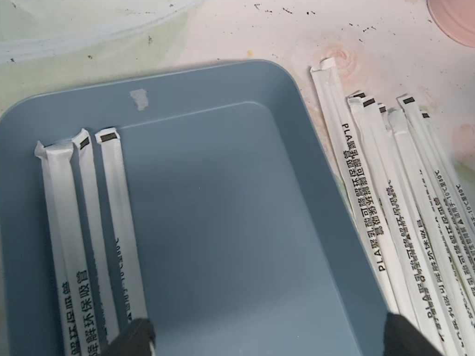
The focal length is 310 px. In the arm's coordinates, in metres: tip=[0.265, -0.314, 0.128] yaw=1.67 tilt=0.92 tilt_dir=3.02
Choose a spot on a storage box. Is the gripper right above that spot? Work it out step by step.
Storage box: pixel (241, 222)
Going straight down, the gripper lands at: (216, 306)
Offset right in the picture: about 0.014 m
Offset up in the picture: about 0.049 m
Picture right, in the arm's axes = (cos(yaw), sin(yaw)) = (cos(1.67), sin(1.67)) = (-0.099, 0.995)
Picture up, in the arm's axes = (-sin(yaw), cos(yaw)) = (-0.995, -0.099)
Move = offset right * picture right + offset up * picture up = 0.014 * (-0.099, 0.995) + 0.049 * (-0.995, -0.099) = (-0.050, 0.009) m
Target = tip + move = (0.265, -0.314) + (-0.050, 0.009) = (0.215, -0.305) m
Length of the move = sqrt((-0.050)^2 + 0.009^2) = 0.051 m
Lined up (within 0.02 m)? 0.051 >= 0.02, so no
